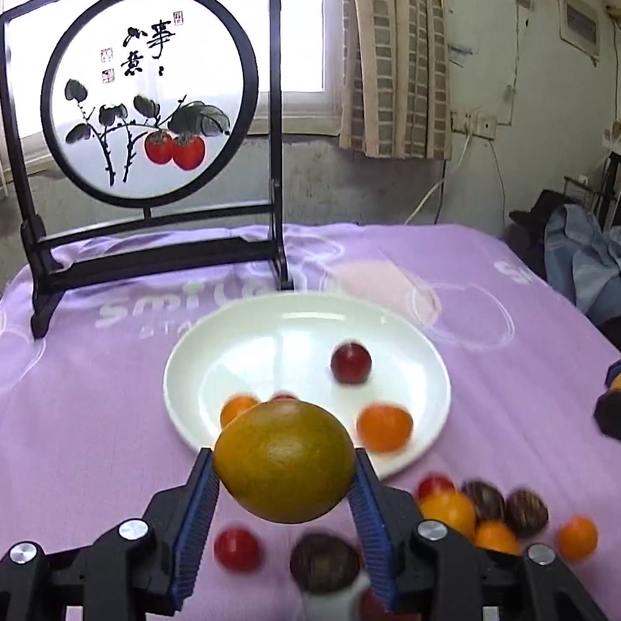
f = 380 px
Query: For a two-finger grasp, how wide is the yellow-green fruit near column 285, row 456? Tell me briefly.
Result: About 3.7 centimetres.
Query: Camera-to-yellow-green fruit near column 285, row 456 range? Tell me briefly.
Result: Maybe 9.6 centimetres.
Query: Which one is less deep in the scene, the dark wrinkled fruit near column 526, row 514 or the white plate? Answer in a sentence.
Result: The dark wrinkled fruit is closer to the camera.
Query: Estimate the distance that separates the red tomato near column 237, row 550 and the yellow-green fruit near column 285, row 456. Tell me briefly.
Result: Roughly 15.3 centimetres.
Query: How far from the white plate near column 264, row 346 is the dark wrinkled fruit near column 526, row 514? Tell me briefly.
Result: ~29.7 centimetres
